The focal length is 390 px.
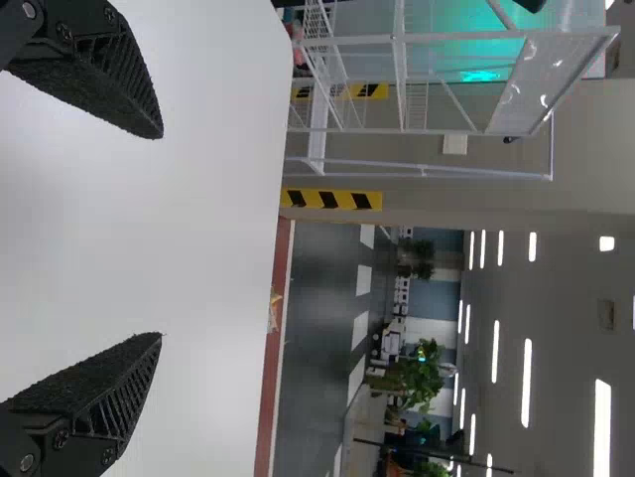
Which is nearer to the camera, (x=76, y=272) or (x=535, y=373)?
(x=76, y=272)

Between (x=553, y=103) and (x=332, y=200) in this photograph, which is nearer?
(x=553, y=103)

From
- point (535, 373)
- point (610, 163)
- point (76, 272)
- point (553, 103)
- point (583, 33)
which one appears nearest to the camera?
point (76, 272)

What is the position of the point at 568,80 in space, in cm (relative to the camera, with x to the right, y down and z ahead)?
(76.3, -46.7, 117.1)

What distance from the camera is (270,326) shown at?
6.729ft

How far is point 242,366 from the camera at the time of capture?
51.9cm

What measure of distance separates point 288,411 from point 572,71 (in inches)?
126.10

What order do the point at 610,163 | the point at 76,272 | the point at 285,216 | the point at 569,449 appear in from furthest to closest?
the point at 569,449 > the point at 285,216 > the point at 610,163 > the point at 76,272

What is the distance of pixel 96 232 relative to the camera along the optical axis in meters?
0.28

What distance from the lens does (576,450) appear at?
155.50 inches

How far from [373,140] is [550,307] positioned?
4199mm

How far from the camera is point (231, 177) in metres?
0.46

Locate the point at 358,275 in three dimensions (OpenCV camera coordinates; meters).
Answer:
(0.731, 0.718, 6.831)

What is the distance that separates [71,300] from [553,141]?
78.84 inches

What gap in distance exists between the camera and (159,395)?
0.35 metres

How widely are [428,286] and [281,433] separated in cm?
1076.5

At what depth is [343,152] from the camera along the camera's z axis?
87.40 inches

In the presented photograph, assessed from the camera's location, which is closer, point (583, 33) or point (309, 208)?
point (583, 33)

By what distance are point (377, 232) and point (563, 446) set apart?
557.9 cm

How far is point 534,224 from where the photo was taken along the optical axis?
225.7 centimetres

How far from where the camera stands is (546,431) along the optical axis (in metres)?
4.86

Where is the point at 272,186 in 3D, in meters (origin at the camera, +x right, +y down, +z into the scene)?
(-0.066, -0.072, 0.579)

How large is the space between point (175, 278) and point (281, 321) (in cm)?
279.0
